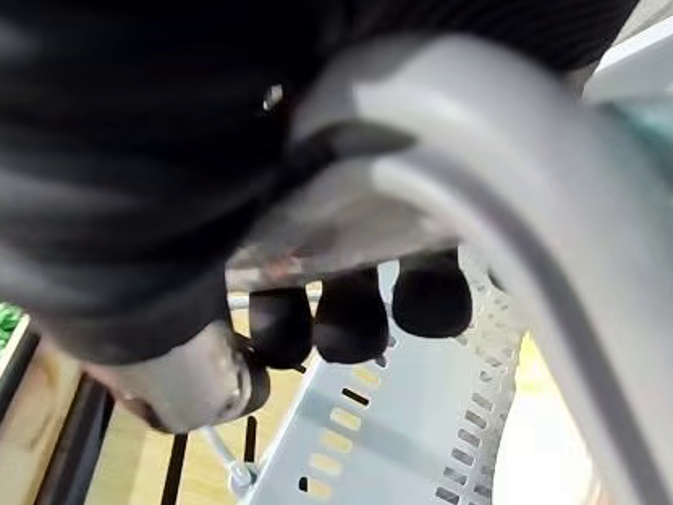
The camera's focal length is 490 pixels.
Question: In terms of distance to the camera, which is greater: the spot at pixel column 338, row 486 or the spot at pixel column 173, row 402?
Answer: the spot at pixel column 338, row 486

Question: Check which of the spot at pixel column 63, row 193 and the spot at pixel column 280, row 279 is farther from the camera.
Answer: the spot at pixel column 280, row 279

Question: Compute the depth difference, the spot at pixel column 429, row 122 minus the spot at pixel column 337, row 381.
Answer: -20.7 centimeters

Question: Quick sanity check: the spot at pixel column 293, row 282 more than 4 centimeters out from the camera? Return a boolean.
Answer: true

